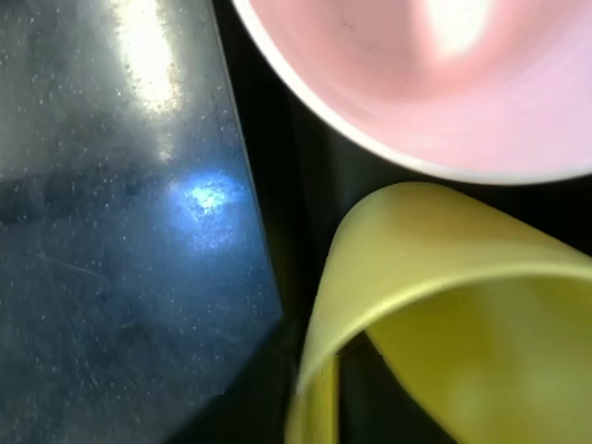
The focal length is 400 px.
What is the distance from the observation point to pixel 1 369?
18.2 centimetres

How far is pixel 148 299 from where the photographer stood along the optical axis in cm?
16.2

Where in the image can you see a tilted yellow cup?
[489,333]

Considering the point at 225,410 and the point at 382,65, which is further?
the point at 382,65

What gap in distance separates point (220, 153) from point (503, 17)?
0.097m

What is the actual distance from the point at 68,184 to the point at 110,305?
0.052 m

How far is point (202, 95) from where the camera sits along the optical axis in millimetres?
133

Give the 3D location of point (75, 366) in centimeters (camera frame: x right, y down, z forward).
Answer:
(-9.9, 6.5, 17.8)

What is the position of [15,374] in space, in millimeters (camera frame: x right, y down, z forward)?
(-130, 70, 182)

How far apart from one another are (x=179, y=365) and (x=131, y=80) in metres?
0.117

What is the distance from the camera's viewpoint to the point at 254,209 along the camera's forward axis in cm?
14.5

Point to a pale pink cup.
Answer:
(489, 86)

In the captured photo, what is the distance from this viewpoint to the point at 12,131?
141mm

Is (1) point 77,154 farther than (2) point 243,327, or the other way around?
(2) point 243,327

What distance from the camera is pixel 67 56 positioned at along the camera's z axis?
0.430 feet

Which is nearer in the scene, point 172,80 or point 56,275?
point 172,80

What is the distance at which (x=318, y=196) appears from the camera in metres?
0.138

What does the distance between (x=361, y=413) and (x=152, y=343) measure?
5.18 inches

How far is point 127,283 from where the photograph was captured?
160mm
